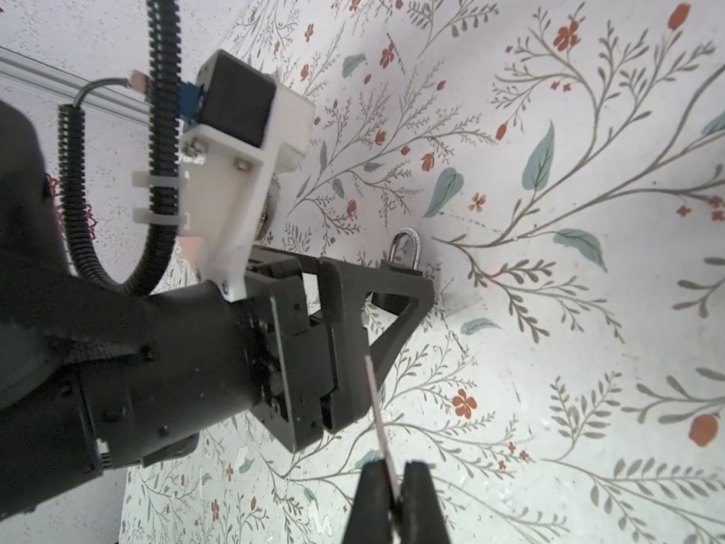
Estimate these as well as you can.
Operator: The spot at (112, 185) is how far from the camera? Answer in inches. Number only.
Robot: 31.4
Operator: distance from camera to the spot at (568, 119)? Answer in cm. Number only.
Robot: 18.0
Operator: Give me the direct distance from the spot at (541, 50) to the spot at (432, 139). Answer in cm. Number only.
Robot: 7.6
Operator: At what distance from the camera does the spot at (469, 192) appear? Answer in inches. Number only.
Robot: 8.7
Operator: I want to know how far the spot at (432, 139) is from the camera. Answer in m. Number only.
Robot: 0.247
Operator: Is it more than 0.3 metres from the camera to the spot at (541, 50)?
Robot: no
